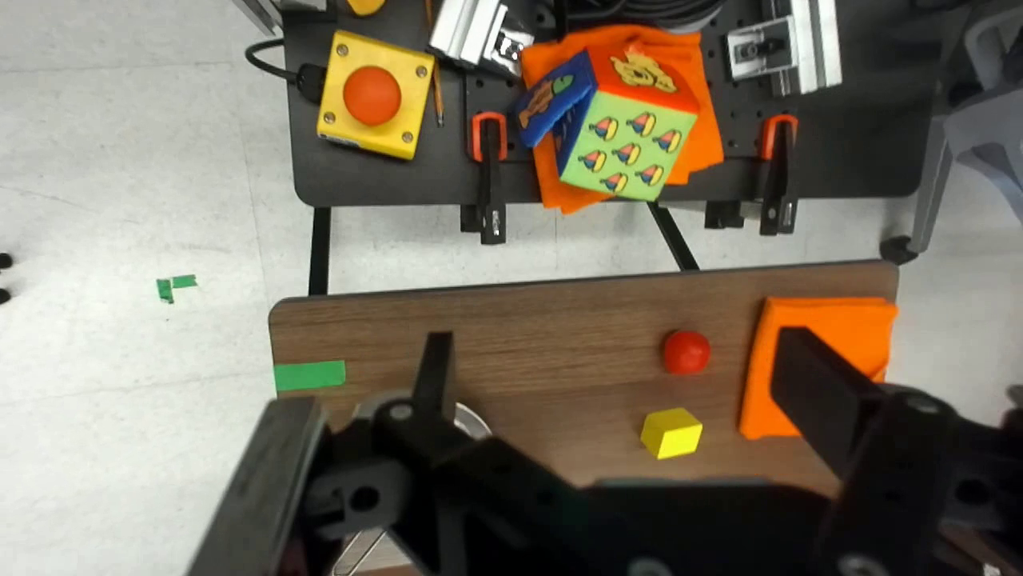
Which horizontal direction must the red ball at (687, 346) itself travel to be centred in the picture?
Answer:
left
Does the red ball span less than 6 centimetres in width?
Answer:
yes
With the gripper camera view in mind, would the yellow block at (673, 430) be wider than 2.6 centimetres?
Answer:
yes
